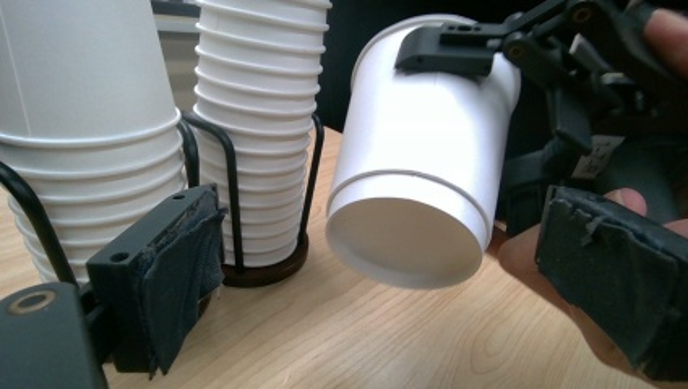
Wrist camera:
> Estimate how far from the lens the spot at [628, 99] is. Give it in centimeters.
The scene depth at the spot at [628, 99] is 13.2 cm.
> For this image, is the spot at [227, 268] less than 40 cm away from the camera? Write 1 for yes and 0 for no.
1
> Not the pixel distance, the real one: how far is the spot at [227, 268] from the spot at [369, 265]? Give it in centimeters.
The Euclidean distance from the spot at [227, 268] to the spot at [369, 265] measures 17.8 cm.
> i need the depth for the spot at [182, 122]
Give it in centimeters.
The spot at [182, 122] has a depth from the camera of 22.0 cm.
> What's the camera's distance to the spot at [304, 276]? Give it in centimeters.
The spot at [304, 276] sits 30.5 cm from the camera.
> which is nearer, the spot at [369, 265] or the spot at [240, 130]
From the camera's viewpoint, the closer of the spot at [369, 265] and the spot at [240, 130] is the spot at [369, 265].
